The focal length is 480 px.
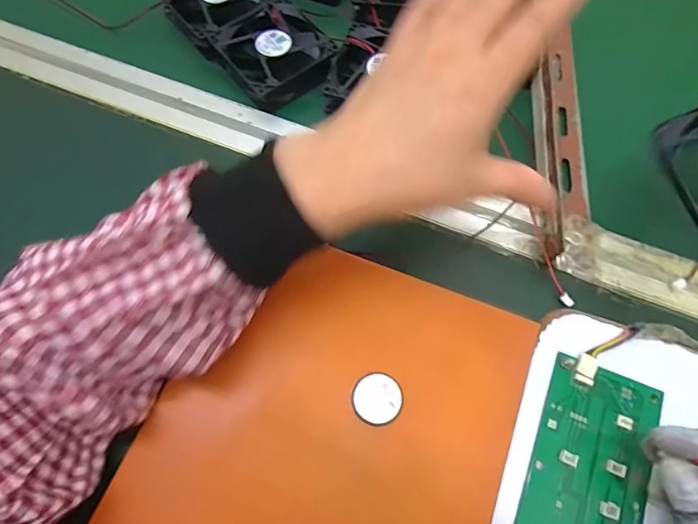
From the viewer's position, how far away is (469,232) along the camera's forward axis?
34.0 centimetres

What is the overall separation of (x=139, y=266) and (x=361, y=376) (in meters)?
0.139

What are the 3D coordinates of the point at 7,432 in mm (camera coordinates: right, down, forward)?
(-154, 77, 228)

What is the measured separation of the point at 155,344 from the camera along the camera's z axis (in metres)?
0.239

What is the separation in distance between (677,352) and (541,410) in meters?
0.099

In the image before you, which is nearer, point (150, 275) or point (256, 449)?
point (150, 275)

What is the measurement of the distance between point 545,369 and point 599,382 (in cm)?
3.3

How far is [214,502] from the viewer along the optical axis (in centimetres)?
28.1

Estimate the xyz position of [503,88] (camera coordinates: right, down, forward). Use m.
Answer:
(0.074, -0.082, 0.221)

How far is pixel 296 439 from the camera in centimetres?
28.8

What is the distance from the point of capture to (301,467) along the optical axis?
283 mm

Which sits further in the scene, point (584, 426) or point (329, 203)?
point (584, 426)

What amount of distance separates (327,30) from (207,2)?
107mm

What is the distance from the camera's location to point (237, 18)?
40.7cm

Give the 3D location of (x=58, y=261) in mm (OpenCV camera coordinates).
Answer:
(-132, -1, 225)

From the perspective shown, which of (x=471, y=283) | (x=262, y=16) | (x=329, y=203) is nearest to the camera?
(x=329, y=203)

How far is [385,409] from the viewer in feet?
0.930

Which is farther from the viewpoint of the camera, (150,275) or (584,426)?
(584,426)

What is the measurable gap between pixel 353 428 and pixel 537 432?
0.356ft

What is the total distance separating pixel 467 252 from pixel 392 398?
0.300 metres

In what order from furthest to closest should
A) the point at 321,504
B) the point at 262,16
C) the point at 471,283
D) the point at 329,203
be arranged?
the point at 471,283 > the point at 262,16 > the point at 321,504 > the point at 329,203

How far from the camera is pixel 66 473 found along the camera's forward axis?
0.828 feet

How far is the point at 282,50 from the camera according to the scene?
15.36 inches
